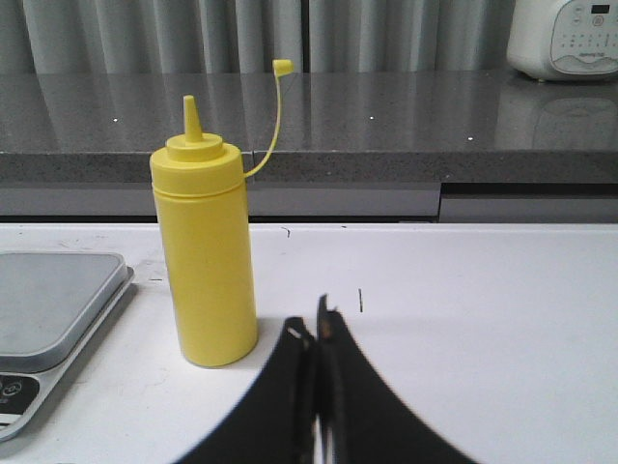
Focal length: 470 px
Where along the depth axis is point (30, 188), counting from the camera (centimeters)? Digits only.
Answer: 60
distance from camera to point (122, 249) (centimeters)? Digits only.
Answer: 55
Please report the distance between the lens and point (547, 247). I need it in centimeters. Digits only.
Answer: 53
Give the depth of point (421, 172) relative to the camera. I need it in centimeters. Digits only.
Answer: 56
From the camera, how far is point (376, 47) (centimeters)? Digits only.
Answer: 110
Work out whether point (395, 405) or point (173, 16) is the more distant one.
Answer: point (173, 16)
